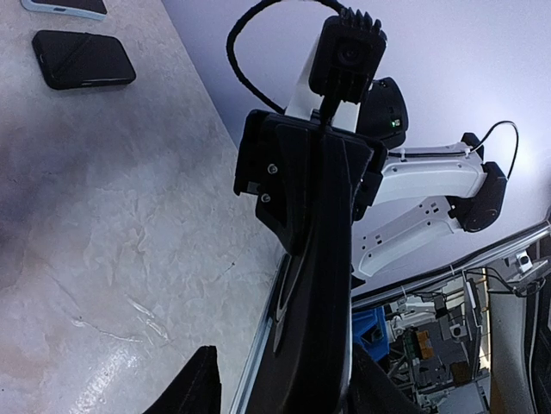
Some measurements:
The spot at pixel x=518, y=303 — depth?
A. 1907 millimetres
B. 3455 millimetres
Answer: B. 3455 millimetres
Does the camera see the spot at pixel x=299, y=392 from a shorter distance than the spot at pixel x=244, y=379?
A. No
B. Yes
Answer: B. Yes
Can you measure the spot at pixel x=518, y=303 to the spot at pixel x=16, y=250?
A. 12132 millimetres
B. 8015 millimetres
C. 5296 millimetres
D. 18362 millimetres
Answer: C. 5296 millimetres
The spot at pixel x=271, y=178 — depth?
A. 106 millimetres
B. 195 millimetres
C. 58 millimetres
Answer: B. 195 millimetres
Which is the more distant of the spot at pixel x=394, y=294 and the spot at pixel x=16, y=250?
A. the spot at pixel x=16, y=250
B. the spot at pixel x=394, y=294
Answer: B. the spot at pixel x=394, y=294
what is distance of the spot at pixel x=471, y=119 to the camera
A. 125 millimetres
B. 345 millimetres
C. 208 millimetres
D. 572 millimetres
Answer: D. 572 millimetres
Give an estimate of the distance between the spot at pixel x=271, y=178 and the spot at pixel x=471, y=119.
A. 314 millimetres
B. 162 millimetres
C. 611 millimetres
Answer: C. 611 millimetres
